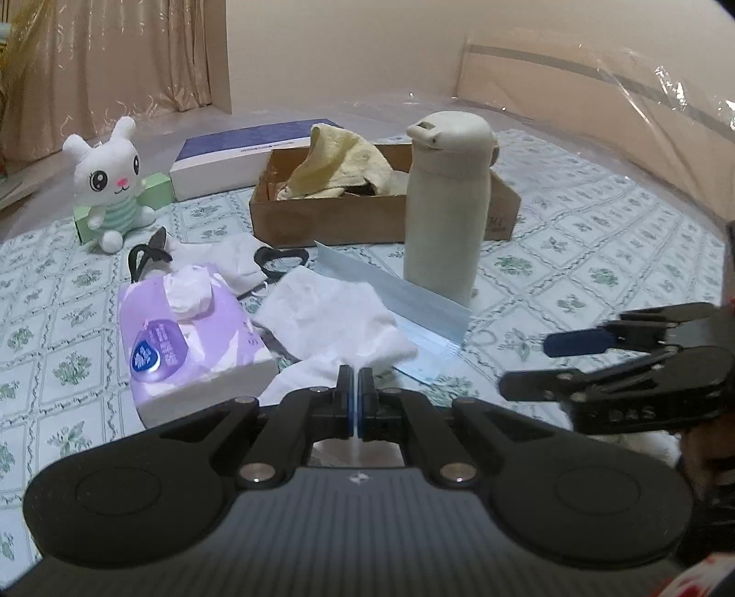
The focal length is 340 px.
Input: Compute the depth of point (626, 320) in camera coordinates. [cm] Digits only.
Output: 18.0
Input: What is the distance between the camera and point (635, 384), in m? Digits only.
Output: 0.110
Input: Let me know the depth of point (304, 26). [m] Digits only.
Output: 1.095
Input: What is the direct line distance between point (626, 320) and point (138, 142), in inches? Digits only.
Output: 55.0
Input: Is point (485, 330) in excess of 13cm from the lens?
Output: yes
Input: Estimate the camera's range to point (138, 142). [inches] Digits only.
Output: 38.9
